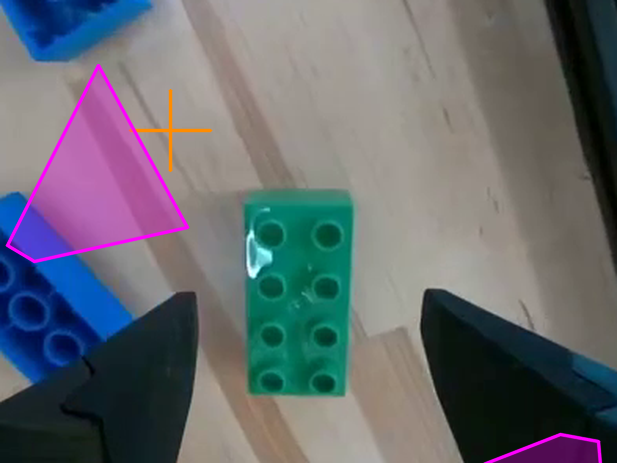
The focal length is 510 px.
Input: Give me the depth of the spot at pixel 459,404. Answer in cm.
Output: 9.2cm.
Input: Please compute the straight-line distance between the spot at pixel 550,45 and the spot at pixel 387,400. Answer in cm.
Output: 12.7cm.
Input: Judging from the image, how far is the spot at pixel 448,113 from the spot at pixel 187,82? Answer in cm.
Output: 7.9cm.
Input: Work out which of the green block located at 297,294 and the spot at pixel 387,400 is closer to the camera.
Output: The green block located at 297,294.
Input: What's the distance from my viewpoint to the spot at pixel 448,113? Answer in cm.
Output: 15.6cm.
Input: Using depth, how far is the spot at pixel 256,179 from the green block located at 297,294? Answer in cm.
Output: 3.8cm.
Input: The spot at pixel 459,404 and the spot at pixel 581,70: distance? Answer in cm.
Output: 11.2cm.
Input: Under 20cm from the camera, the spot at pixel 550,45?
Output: Yes.
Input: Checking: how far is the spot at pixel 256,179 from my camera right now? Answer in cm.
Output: 16.0cm.
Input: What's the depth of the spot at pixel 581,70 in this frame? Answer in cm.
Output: 15.3cm.
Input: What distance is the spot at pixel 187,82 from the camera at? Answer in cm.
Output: 15.0cm.
